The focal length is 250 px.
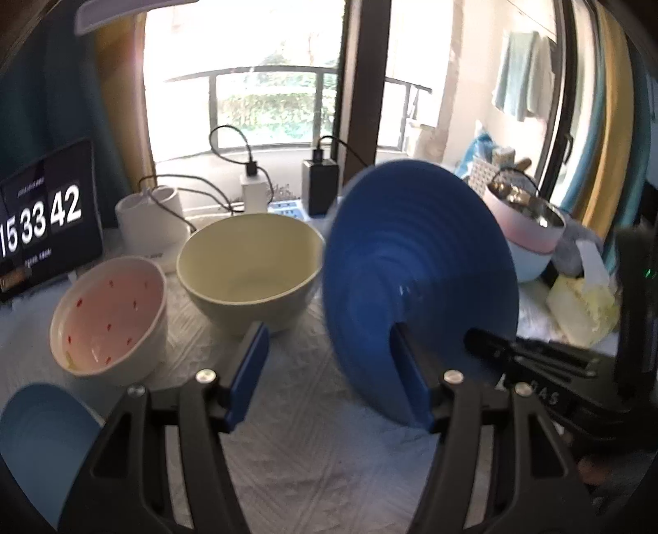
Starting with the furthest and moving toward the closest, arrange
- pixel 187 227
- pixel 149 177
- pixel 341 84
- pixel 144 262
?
pixel 341 84
pixel 187 227
pixel 149 177
pixel 144 262

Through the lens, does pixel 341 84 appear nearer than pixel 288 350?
No

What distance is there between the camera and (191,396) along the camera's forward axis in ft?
0.206

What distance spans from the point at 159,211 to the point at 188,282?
133mm

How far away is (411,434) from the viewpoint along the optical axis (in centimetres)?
14.0

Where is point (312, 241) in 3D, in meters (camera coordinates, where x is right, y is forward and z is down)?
(-0.012, 0.207, -0.019)

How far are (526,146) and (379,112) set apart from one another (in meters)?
1.746

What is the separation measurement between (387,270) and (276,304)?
0.072 m

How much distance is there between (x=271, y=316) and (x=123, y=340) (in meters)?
0.153

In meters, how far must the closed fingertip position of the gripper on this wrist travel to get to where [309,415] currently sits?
0.069

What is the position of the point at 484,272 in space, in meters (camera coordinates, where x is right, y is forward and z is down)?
(0.115, 0.160, 0.006)

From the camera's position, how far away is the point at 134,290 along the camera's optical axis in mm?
179

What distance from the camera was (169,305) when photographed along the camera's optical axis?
207 millimetres

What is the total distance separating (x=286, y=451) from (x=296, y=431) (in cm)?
1.6

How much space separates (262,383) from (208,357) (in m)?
0.049

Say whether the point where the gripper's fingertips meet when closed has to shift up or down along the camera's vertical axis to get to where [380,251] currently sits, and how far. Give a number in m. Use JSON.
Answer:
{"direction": "up", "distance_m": 0.043}

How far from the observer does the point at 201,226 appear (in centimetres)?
31.1

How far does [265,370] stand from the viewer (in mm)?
172

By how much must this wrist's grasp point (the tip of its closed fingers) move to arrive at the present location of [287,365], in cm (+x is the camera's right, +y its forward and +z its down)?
(-3.0, 4.6, 4.1)

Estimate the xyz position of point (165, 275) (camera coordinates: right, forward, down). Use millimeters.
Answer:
(-179, 238, 11)

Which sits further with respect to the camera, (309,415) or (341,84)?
(341,84)

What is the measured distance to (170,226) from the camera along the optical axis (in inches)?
10.00

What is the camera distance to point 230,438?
126mm

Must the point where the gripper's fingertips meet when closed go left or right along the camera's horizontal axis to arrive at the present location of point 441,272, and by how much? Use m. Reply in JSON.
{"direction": "right", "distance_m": 0.080}

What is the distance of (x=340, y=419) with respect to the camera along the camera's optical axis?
0.482ft

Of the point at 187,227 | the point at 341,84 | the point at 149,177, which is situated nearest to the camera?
the point at 149,177
